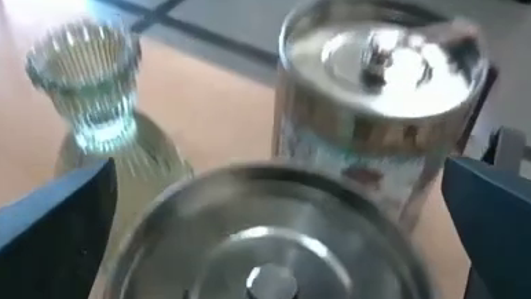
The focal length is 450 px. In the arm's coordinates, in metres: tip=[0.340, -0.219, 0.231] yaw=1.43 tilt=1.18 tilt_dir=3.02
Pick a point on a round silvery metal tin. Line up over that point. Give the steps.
Round silvery metal tin: at (273, 261)
Where the gripper would land: (290, 199)
Gap right in the picture ≈ -0.006 m
Gap up in the picture ≈ -0.015 m
Picture right, in the arm's axes = (cos(yaw), sin(yaw)) = (cos(1.43), sin(1.43)) = (0.140, 0.990)
Picture up, in the arm's axes = (-sin(yaw), cos(yaw)) = (-0.990, 0.140)
Move = gap right * picture right + gap up * picture up = -0.006 * (0.140, 0.990) + (-0.015) * (-0.990, 0.140) = (0.014, -0.008) m
Target = tip + move = (0.340, -0.219) + (0.014, -0.008) = (0.354, -0.227) m
Length of the move = sqrt(0.014^2 + (-0.008)^2) = 0.016 m
Lined up before the move (within 0.02 m)? 0.016 < 0.02, so yes
